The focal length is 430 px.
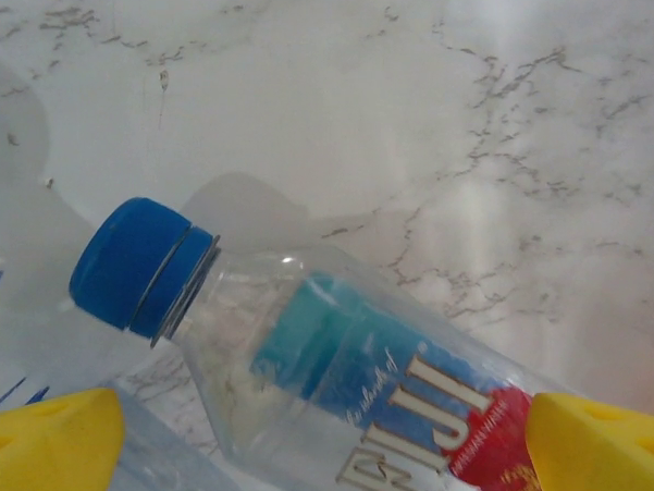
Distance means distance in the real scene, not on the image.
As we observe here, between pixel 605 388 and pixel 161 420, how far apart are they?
0.543 feet

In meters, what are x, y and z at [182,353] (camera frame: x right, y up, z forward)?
(-0.047, -0.035, 0.137)

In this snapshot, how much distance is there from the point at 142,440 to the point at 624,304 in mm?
180

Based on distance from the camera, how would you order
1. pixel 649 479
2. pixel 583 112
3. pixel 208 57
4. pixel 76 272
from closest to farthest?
pixel 649 479
pixel 76 272
pixel 208 57
pixel 583 112

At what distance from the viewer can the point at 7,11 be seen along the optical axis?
0.373ft

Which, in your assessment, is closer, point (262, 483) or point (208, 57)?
point (208, 57)

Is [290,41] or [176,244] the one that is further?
[290,41]

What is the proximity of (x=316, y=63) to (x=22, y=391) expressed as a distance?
13.6 cm

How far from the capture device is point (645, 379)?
0.17 meters

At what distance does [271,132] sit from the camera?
130mm

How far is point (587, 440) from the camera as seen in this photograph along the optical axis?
0.244 feet

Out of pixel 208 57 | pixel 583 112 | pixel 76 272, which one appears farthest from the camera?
pixel 583 112

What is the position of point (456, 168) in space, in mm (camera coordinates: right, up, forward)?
(43, 25, 141)

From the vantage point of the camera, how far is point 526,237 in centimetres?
14.9

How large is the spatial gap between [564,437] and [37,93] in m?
0.15

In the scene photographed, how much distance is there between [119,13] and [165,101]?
0.03 m

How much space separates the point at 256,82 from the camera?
0.416 feet

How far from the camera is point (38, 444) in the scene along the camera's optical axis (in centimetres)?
6.7

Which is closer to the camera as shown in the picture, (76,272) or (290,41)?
(76,272)

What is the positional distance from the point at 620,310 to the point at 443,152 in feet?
0.31

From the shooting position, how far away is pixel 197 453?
144 mm

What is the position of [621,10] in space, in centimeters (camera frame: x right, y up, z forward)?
(9.6, 7.7, 14.0)

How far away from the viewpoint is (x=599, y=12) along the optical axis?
139 millimetres
